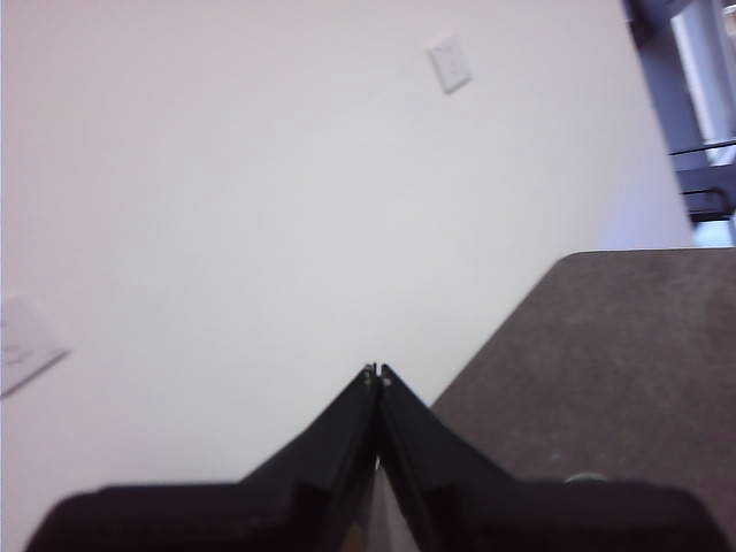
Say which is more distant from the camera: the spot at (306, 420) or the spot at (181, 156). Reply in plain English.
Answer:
Farther: the spot at (306, 420)
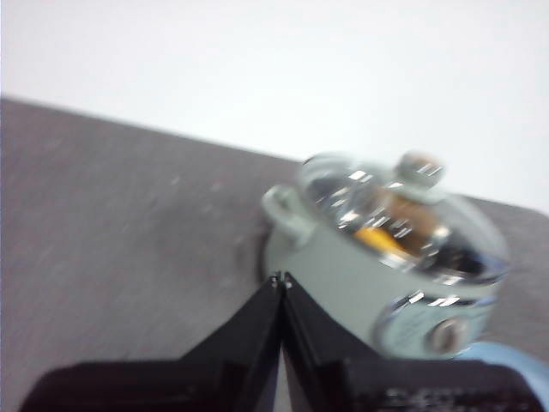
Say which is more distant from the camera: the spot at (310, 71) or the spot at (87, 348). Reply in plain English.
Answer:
Farther: the spot at (310, 71)
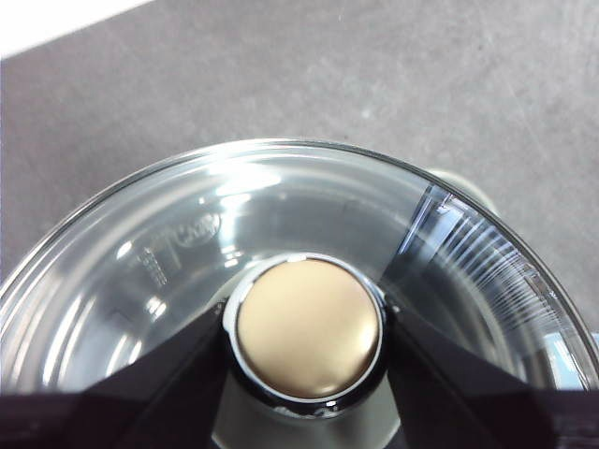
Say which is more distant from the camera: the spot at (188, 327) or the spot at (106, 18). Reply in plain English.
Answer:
Farther: the spot at (106, 18)
